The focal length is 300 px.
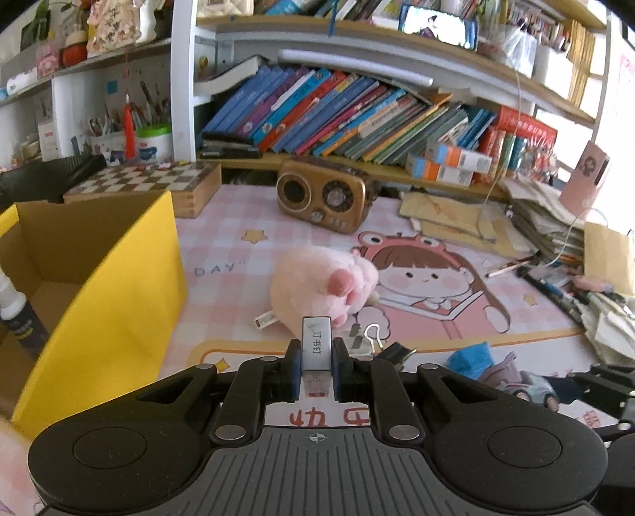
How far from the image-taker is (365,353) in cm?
22.8

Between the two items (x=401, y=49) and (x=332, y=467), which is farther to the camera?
(x=401, y=49)

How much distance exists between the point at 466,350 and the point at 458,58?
54.8 cm

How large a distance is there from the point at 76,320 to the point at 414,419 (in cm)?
15.6

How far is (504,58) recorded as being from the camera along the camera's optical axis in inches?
14.34

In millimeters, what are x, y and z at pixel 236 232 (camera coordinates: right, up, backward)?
(-115, 59, -402)

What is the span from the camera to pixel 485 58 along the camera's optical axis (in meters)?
0.382

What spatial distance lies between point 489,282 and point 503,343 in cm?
11.6

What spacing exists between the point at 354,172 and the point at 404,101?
0.302 meters

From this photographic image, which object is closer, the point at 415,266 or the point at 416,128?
the point at 415,266

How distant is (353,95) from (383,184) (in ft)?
0.651

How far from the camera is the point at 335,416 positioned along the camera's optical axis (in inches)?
8.26

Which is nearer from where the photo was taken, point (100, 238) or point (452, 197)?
point (100, 238)

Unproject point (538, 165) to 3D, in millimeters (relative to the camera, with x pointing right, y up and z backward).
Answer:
(521, 257, -524)

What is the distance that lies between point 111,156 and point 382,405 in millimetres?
821

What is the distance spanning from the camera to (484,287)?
0.361m

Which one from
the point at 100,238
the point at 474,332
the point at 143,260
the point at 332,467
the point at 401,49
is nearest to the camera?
the point at 332,467

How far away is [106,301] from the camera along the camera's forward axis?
0.468 ft

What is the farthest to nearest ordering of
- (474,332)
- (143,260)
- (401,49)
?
(401,49), (474,332), (143,260)

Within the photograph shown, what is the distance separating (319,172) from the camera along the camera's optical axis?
1.271 ft

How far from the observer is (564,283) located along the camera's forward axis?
14.76 inches

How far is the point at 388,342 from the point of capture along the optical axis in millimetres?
275

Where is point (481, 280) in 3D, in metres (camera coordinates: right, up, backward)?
(0.228, -0.009, -0.372)
